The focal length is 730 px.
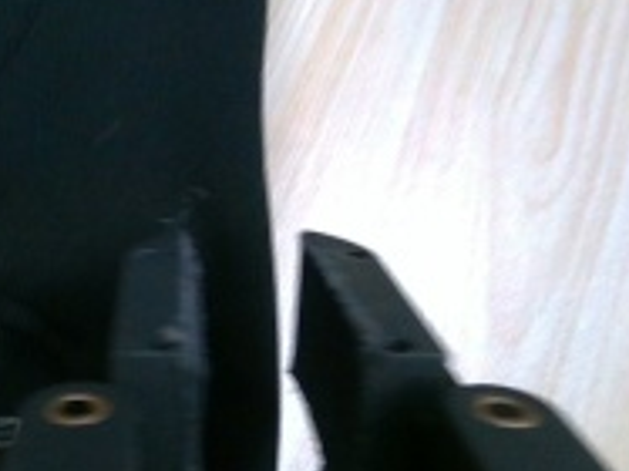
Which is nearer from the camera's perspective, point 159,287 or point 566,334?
point 159,287

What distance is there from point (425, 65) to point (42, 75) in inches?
3.98

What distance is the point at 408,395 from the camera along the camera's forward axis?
0.256ft

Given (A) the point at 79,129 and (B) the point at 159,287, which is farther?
(A) the point at 79,129

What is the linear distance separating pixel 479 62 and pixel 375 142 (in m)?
0.04

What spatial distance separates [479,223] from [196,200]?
7.4cm

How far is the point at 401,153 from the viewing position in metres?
0.18

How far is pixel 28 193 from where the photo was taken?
0.12m

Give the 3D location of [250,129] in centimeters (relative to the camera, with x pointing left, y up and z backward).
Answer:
(1.4, 2.3, -15.9)

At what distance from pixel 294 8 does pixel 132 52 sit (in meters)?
0.05

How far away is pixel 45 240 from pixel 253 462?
2.07 inches

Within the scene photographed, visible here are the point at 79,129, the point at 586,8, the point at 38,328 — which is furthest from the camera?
the point at 586,8

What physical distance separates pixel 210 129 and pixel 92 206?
3.5 centimetres

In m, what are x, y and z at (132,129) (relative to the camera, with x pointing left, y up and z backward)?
(0.036, 0.021, -0.140)

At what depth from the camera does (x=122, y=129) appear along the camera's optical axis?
0.14 meters

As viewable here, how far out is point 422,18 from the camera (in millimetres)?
201

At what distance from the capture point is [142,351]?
7.6cm

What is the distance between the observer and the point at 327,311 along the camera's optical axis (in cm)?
9.3

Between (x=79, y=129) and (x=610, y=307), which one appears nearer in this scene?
(x=79, y=129)

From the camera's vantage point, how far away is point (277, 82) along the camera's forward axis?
17.6cm

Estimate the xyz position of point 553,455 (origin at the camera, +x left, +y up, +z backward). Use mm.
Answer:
(-20, -19, -67)

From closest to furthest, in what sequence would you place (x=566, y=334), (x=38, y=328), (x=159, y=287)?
(x=159, y=287)
(x=38, y=328)
(x=566, y=334)

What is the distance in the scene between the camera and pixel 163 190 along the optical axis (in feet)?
0.45
